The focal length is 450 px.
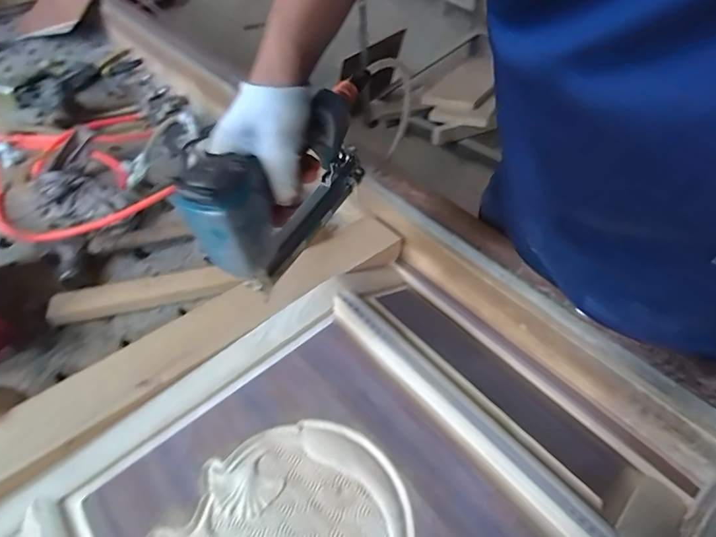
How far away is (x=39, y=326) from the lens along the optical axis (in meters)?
0.601

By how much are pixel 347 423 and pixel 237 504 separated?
129 mm

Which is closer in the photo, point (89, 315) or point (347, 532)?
point (347, 532)

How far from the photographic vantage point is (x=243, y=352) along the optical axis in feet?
1.691

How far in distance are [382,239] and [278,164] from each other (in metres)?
0.292

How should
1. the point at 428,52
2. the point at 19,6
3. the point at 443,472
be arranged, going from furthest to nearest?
the point at 428,52
the point at 19,6
the point at 443,472

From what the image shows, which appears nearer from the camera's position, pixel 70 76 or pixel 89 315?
pixel 89 315

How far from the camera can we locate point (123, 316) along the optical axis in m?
0.628

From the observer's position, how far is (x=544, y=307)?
1.785ft

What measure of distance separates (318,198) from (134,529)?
370mm

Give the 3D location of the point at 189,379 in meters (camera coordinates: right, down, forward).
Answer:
(-0.190, 0.124, 0.490)

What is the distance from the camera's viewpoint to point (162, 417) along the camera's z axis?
0.468m

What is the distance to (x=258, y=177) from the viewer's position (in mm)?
366

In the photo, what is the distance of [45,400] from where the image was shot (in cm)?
45.9

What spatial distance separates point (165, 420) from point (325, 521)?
19.6cm

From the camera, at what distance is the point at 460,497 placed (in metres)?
0.417

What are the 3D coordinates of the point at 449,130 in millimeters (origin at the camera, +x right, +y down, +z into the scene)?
(322, -498, 1656)

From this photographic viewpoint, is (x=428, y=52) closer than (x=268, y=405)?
No

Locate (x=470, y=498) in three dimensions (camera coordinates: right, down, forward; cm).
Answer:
(10.0, 20.8, 41.8)

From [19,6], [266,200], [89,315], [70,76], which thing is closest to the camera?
[266,200]

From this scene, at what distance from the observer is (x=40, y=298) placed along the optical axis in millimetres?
650

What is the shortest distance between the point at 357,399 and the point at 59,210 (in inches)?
23.71

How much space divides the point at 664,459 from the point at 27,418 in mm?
666
